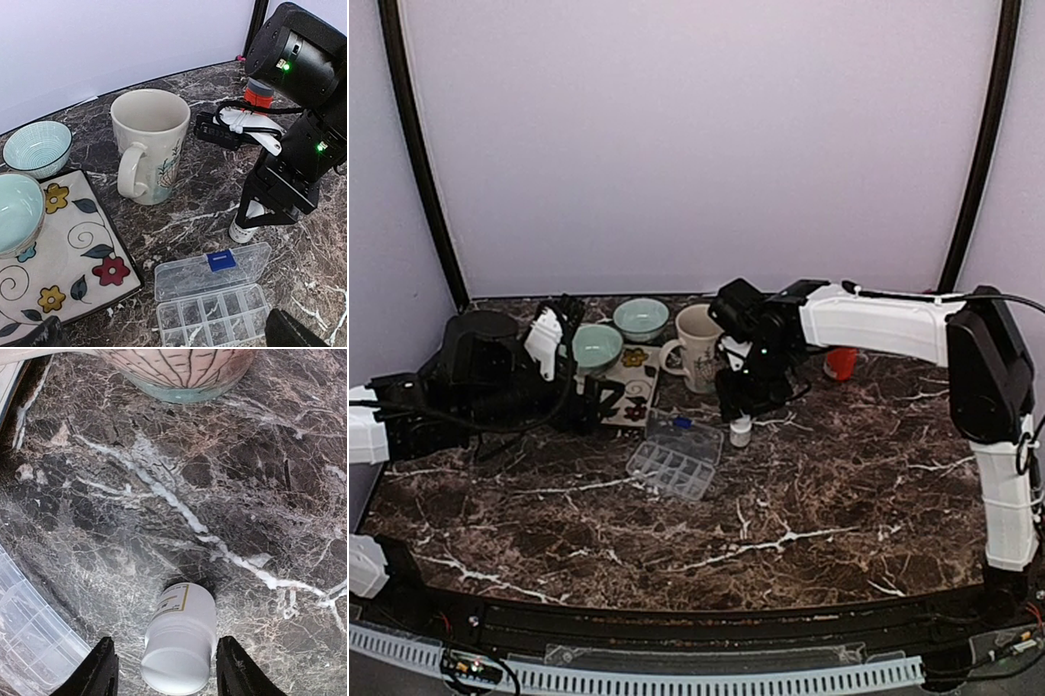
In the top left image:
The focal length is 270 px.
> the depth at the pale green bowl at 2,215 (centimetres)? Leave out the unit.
30.6
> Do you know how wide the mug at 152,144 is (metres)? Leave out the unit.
0.074
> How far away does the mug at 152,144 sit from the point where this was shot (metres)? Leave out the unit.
0.280
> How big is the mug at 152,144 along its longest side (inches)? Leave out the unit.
6.2
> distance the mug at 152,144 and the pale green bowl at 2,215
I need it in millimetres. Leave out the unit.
216
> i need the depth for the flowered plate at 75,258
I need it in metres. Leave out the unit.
0.310
